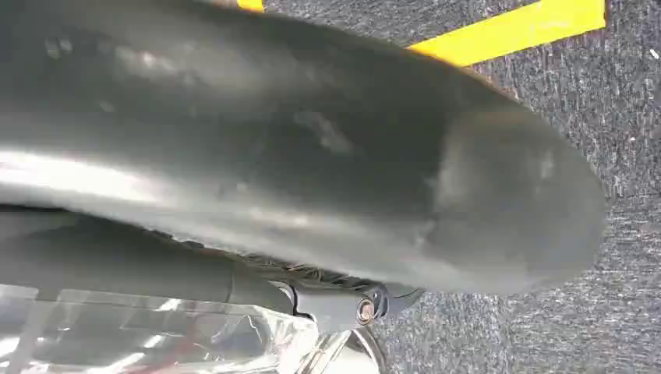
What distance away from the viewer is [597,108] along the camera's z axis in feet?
1.486

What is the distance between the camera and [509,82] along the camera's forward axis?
1.623 ft

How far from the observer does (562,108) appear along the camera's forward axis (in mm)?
471
